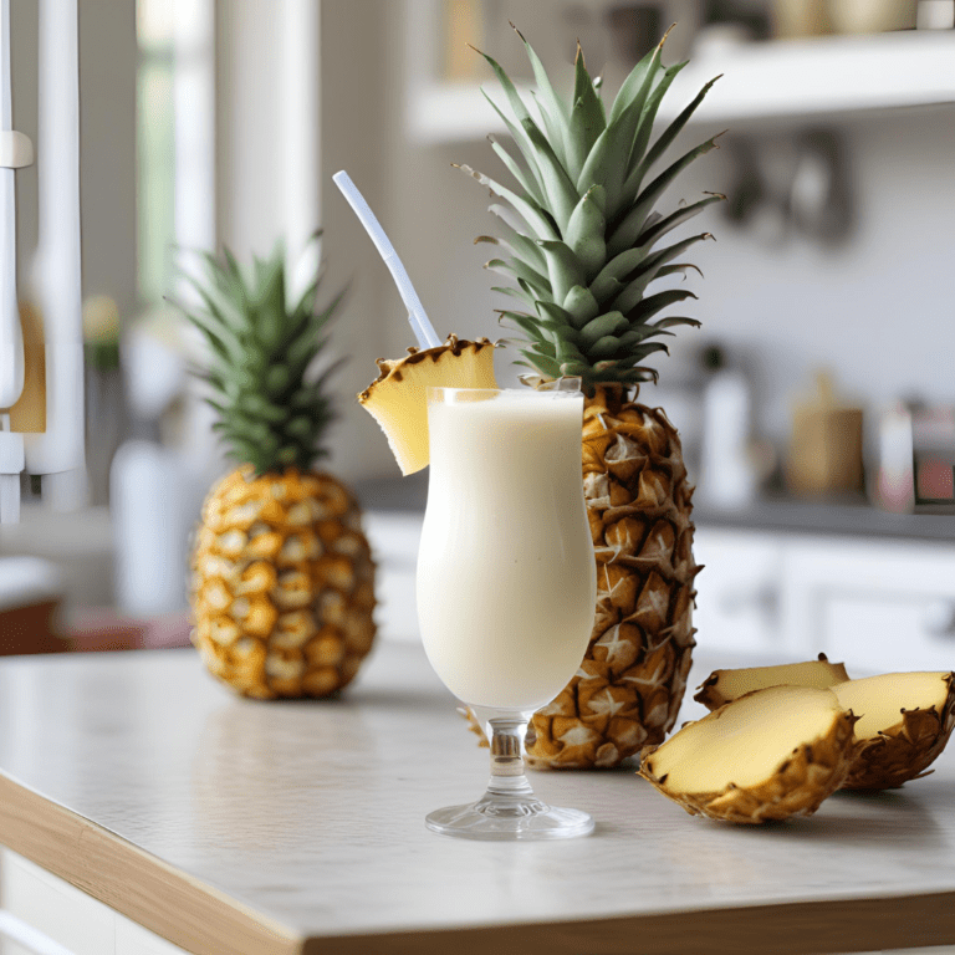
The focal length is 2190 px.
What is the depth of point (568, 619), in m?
0.954
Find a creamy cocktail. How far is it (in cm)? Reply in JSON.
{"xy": [507, 583], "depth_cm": 95.2}
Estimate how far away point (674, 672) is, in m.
1.051
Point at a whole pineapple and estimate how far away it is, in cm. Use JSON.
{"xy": [606, 347], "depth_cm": 105.4}
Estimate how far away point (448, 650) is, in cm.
96.0
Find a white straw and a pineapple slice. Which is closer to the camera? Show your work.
White straw: pixel (391, 261), depth ≈ 105.8 cm
Pineapple slice: pixel (757, 756), depth ≈ 91.7 cm
Depths: 91.7 < 105.8
Answer: pineapple slice
